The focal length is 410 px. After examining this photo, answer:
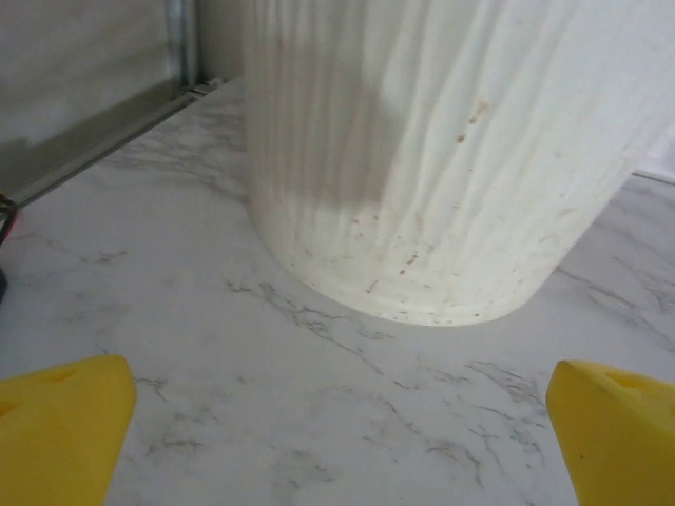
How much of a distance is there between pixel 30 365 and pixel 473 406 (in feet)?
0.665

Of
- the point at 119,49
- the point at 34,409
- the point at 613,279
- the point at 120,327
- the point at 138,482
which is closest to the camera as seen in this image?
the point at 34,409

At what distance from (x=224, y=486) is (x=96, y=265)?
0.142m

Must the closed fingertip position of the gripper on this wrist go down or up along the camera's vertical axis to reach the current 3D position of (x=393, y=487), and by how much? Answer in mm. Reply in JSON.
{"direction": "down", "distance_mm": 65}

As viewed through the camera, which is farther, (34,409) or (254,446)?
(254,446)

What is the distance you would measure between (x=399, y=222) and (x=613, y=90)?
0.301ft

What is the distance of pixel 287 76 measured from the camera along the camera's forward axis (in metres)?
0.174

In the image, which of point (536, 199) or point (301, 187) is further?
point (301, 187)

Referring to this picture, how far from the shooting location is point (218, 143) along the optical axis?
0.354 m

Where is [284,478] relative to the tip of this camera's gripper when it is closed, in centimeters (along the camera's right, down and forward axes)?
(-2.1, 6.0, 6.6)

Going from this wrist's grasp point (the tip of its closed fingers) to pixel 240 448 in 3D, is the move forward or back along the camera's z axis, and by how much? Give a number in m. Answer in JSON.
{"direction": "forward", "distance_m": 0.072}

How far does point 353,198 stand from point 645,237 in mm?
305

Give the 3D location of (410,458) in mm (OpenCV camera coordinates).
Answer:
(32, 88, 175)

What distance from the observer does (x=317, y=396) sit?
190mm

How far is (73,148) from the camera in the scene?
364 millimetres

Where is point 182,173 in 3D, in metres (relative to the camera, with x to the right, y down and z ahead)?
(-0.116, -0.059, 0.311)

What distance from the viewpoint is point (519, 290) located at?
0.761ft

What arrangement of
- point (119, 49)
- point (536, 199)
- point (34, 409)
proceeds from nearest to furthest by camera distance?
point (34, 409) < point (536, 199) < point (119, 49)

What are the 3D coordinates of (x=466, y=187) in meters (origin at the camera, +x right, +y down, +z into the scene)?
(0.053, -0.026, 0.168)

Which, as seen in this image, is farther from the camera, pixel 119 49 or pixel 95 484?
pixel 119 49

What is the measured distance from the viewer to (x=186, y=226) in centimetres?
26.6

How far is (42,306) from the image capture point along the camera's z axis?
0.203 metres

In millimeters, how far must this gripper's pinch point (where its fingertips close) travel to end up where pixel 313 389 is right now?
104

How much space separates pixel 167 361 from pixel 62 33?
30.9cm

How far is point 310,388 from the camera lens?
0.631 ft

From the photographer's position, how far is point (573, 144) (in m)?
0.155

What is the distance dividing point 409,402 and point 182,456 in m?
0.102
